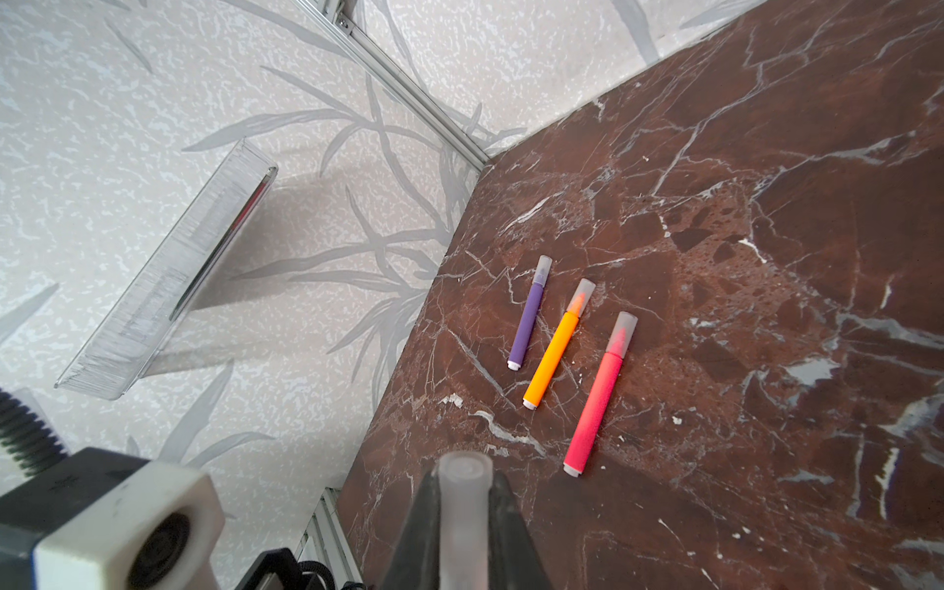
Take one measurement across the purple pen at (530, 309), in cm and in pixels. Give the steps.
True size ≈ 13.7 cm
Edge pixels: (512, 370), (547, 256)
Apparent size = √((547 - 512)² + (370 - 256)²) = 119 px
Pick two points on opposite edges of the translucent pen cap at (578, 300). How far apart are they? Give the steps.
True size ≈ 3.5 cm
Edge pixels: (573, 312), (589, 280)
Apparent size = √((589 - 573)² + (312 - 280)²) = 36 px
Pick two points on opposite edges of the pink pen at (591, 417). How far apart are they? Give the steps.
True size ≈ 13.6 cm
Edge pixels: (570, 475), (629, 313)
Apparent size = √((629 - 570)² + (475 - 313)²) = 172 px
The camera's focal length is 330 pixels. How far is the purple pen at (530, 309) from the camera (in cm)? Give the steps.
Depth = focal length · true size / apparent size = 330 · 13.7 / 119 = 38.0 cm
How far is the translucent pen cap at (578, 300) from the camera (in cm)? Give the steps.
Depth = focal length · true size / apparent size = 330 · 3.5 / 36 = 32.1 cm
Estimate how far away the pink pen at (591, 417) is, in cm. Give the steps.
Depth = focal length · true size / apparent size = 330 · 13.6 / 172 = 26.1 cm
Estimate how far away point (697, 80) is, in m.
0.36
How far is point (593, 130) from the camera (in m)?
0.48
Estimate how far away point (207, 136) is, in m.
0.53
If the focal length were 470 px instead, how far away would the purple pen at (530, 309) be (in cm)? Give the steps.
Depth = focal length · true size / apparent size = 470 · 13.7 / 119 = 54.1 cm
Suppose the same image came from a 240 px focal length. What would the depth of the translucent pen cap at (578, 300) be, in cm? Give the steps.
Depth = focal length · true size / apparent size = 240 · 3.5 / 36 = 23.3 cm
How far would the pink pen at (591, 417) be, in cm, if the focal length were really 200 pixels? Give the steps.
Depth = focal length · true size / apparent size = 200 · 13.6 / 172 = 15.8 cm
